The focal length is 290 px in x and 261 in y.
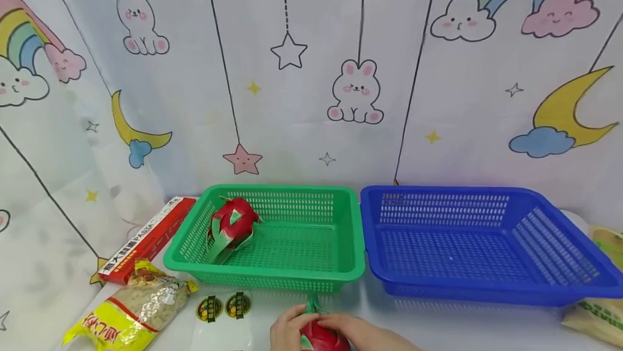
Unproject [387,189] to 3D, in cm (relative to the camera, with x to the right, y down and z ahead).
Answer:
(16.3, 3.4, 64.7)

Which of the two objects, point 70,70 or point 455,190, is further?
point 455,190

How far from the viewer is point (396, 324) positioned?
1.593 feet

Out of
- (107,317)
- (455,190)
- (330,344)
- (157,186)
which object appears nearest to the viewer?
(330,344)

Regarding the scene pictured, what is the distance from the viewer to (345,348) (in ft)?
1.236

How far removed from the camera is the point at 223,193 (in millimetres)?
658

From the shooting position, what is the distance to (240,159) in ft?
2.346

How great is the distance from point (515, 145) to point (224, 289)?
2.186 feet

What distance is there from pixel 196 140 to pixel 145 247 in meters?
0.301

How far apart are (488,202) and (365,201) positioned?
0.262 metres

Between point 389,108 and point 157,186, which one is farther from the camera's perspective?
point 157,186

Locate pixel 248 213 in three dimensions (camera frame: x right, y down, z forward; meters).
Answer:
(-0.136, 0.090, 0.608)

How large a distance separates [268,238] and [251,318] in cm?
20.1

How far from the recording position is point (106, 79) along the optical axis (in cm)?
58.9

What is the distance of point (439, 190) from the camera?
649 millimetres

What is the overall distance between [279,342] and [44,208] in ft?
1.413

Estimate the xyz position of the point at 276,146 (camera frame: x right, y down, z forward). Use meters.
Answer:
(-0.085, -0.077, 0.693)

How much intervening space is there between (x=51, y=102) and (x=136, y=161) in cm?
22.9

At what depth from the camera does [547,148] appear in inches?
25.28

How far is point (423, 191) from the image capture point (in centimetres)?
65.1

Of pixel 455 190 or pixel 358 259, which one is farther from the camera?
pixel 455 190

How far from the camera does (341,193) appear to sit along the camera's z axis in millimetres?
647

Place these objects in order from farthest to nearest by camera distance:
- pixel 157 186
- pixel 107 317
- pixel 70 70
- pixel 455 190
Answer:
pixel 157 186 > pixel 455 190 > pixel 70 70 > pixel 107 317
